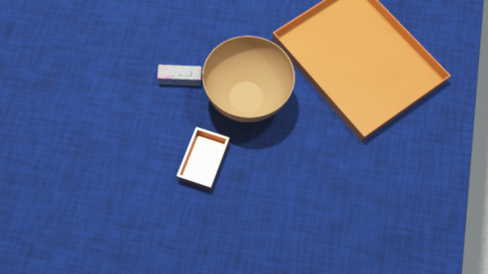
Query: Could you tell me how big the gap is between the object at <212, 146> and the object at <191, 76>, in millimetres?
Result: 84 mm.
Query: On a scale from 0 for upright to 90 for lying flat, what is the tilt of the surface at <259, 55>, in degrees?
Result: 29°.
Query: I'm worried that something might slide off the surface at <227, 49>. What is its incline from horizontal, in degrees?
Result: 74°.
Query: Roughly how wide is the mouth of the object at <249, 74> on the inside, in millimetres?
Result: 139 mm.
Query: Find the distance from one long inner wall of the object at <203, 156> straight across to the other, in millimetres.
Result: 50 mm.
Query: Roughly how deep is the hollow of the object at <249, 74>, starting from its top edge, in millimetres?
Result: 70 mm.
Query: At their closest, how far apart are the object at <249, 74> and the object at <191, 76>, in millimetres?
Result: 23 mm.
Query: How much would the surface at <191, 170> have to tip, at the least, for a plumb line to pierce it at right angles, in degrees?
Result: 0°.
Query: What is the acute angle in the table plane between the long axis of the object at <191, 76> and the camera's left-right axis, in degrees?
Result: 1°.
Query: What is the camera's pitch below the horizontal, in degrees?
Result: 66°.
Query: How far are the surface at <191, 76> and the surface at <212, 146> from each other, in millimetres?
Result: 121 mm.
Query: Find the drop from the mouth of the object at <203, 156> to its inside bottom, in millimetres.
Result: 18 mm.
